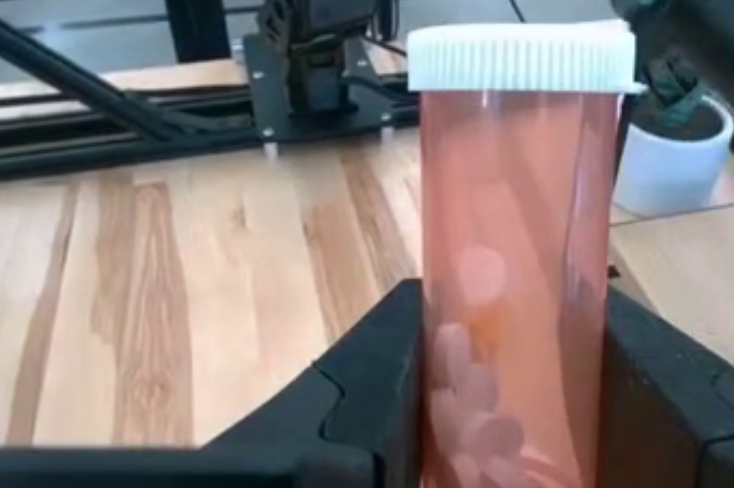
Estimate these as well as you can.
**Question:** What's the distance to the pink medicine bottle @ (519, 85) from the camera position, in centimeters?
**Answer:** 7.8 centimeters.

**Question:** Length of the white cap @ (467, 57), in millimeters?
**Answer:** 26 millimeters.

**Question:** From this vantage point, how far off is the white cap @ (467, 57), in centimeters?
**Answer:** 7.8 centimeters.

